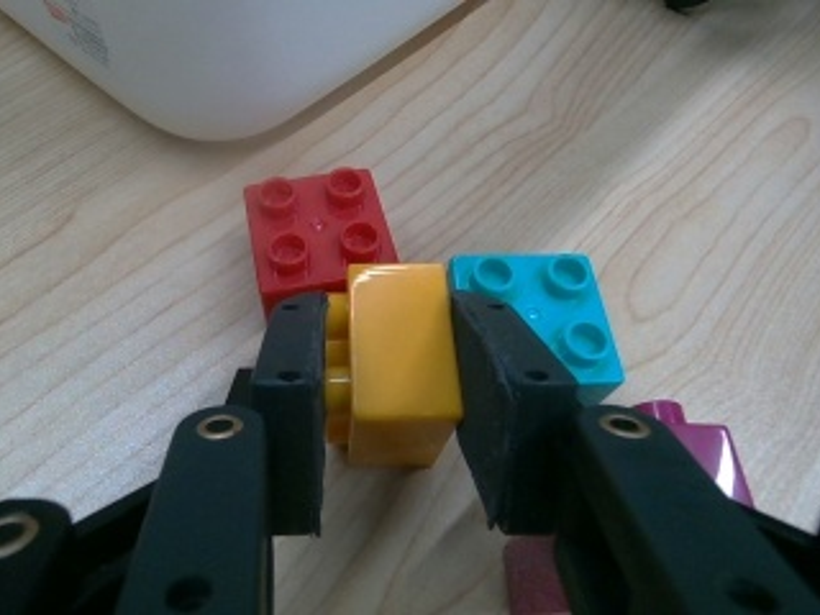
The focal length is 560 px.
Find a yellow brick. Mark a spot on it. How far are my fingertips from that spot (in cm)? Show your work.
Where the fingertips would meet: at (381, 345), depth ≈ 11.4 cm
Yellow brick: at (406, 393), depth ≈ 8.4 cm
Ahead = object depth − fingertip depth = 8.4 − 11.4 = -3.0 cm
Right of the fingertips ≈ 0.1 cm
Down from the fingertips ≈ 0.5 cm
Straight-line distance = √(ahead² + right² + down²) = √((-3.0)² + 0.1² + 0.5²) = 3.0 cm
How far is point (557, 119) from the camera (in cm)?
17.4
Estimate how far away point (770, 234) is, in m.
0.152
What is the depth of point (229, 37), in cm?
12.7
